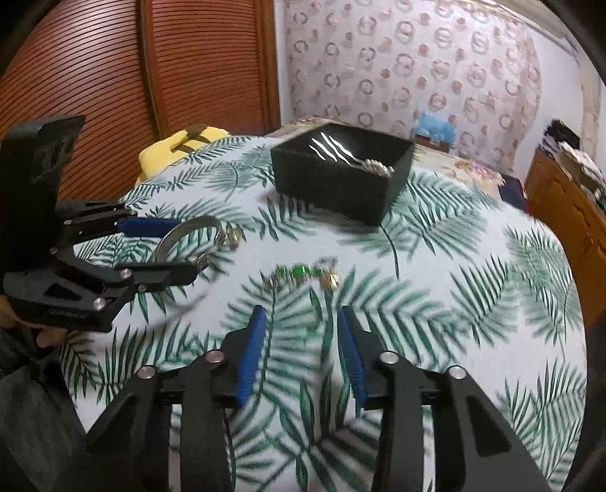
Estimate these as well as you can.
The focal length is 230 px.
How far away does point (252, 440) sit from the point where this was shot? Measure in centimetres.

It's 9.9 cm away.

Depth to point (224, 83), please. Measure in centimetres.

Estimated at 87.1 cm.

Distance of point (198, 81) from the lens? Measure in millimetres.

It's roughly 743 mm from the lens.

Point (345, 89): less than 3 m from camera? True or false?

true

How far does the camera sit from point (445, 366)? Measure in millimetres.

The depth is 120 mm.

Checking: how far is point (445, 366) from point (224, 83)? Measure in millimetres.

Just about 1280 mm.

